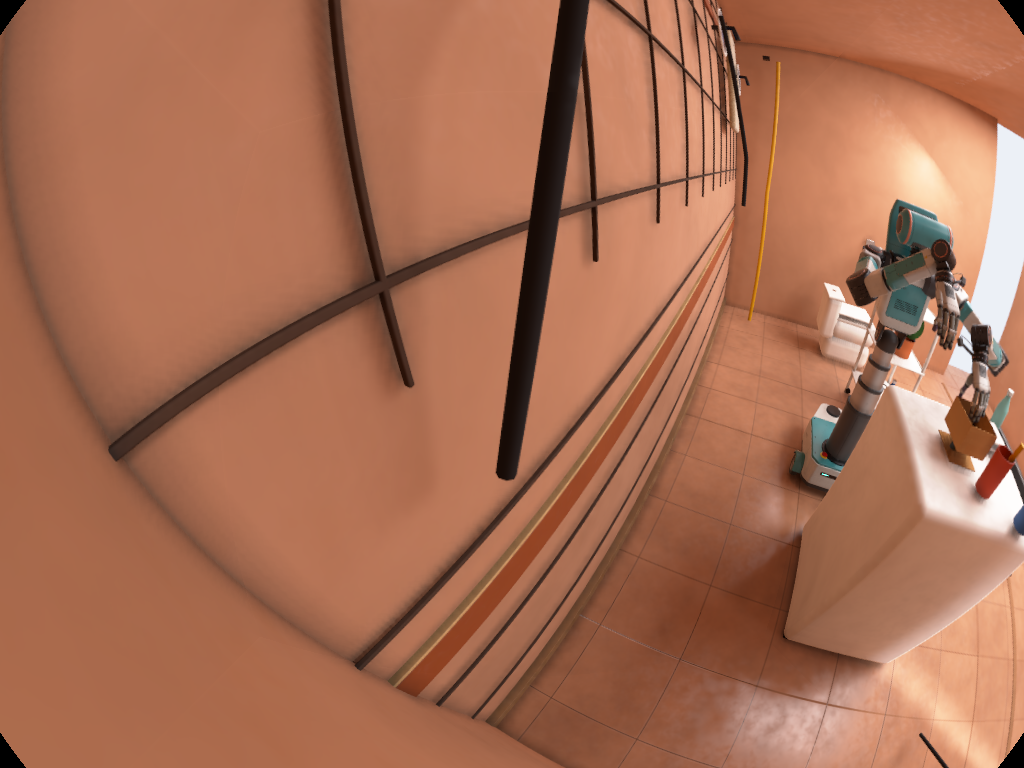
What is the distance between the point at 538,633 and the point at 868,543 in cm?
101.6

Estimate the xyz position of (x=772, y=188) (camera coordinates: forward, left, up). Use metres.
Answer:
(2.405, -2.290, 1.719)

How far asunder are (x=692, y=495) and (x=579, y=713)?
111.0 cm

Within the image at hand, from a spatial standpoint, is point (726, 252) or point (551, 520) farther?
point (726, 252)

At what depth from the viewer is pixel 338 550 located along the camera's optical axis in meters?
0.273

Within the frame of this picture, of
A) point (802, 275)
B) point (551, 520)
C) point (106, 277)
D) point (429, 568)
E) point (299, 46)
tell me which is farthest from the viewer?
point (802, 275)

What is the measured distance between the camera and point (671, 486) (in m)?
1.666

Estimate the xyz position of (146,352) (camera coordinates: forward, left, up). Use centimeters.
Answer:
(12.7, 19.0, 1.6)

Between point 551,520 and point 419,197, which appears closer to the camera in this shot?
point 419,197

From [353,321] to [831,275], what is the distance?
3849 millimetres

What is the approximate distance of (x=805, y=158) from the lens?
6.755 ft

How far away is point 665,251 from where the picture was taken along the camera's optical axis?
860 mm

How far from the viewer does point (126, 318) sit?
0.113 m

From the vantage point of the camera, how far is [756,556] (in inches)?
49.62

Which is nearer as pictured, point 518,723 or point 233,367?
point 233,367

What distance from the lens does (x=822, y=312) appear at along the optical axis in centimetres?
227.9

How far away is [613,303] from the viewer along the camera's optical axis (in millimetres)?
631

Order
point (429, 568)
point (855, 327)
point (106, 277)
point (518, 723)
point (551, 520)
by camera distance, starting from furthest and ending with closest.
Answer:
point (855, 327), point (518, 723), point (551, 520), point (429, 568), point (106, 277)

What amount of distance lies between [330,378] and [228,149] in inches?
6.39

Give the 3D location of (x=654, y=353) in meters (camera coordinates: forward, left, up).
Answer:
(0.971, -0.391, 0.084)

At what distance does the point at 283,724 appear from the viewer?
81 mm

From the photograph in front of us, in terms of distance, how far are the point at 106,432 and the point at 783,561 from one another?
192.7cm

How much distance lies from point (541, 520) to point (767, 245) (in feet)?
11.378
